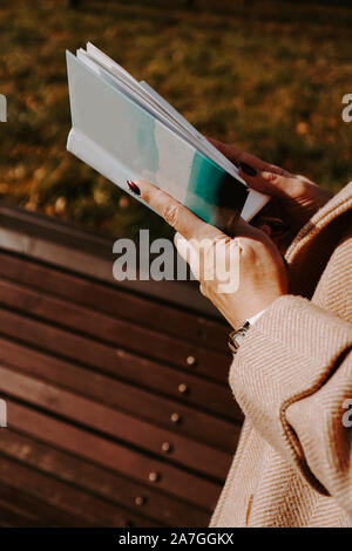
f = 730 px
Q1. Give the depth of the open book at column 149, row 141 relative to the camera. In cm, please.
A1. 62.1 cm

